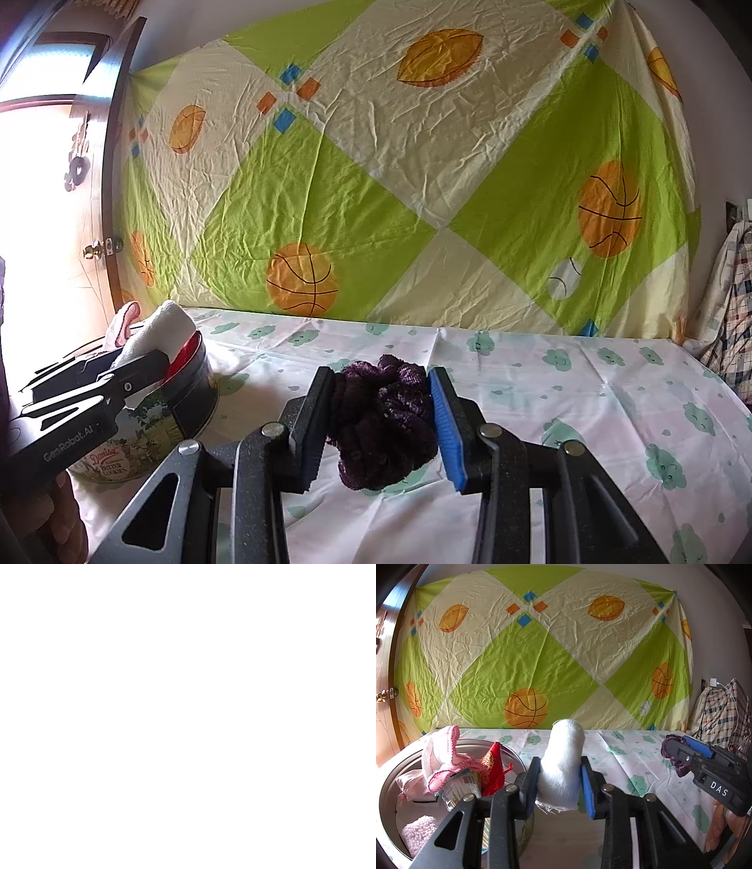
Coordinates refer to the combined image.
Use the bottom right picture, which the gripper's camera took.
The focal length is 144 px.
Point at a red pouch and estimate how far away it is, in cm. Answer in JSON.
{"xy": [493, 768], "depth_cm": 19.8}
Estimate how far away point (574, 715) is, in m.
0.50
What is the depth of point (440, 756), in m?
0.15
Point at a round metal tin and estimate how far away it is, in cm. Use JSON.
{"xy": [514, 755], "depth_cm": 21.3}
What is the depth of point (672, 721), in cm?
52.4
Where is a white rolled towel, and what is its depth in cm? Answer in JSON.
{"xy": [564, 763], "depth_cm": 10.3}
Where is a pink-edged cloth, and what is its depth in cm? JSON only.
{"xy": [444, 756], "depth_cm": 14.5}
